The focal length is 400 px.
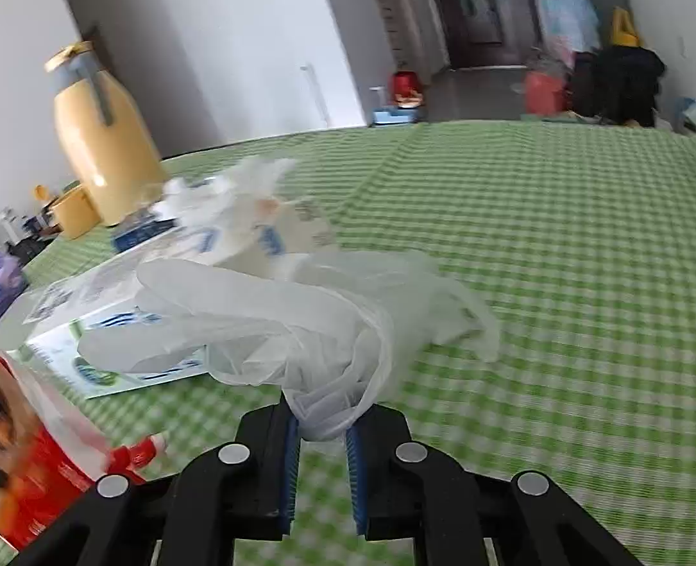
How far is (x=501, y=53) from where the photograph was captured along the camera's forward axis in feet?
12.28

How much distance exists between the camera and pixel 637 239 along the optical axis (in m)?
0.24

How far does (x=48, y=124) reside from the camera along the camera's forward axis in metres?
1.95

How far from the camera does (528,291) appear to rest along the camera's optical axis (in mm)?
238

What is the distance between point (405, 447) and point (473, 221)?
0.27m

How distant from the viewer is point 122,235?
0.35 metres

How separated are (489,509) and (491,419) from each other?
0.410 feet

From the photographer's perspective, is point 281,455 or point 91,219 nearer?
point 281,455

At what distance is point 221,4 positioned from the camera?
249.7 centimetres

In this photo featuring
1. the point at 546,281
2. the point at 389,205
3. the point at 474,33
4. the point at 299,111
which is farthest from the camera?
the point at 474,33

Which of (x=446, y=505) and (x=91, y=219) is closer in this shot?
(x=446, y=505)

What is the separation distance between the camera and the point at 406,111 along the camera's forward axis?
2.73m

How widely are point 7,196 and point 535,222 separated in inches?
110.63

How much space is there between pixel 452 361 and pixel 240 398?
129 mm

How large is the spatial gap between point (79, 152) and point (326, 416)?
0.63 meters

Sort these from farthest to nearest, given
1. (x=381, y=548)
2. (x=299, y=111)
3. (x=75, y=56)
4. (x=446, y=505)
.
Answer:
1. (x=299, y=111)
2. (x=75, y=56)
3. (x=381, y=548)
4. (x=446, y=505)

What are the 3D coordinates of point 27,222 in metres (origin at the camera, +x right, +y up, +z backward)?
(-1.876, 0.352, -1.743)

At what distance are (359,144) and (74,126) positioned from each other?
44.8 cm

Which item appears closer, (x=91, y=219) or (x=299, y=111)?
(x=91, y=219)

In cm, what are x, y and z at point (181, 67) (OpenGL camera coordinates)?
(-156.0, 205.4, -312.3)

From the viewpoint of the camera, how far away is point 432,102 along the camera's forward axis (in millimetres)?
3155

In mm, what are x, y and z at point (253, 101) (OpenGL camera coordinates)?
(-792, 1555, -3077)

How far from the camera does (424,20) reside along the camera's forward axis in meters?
3.60
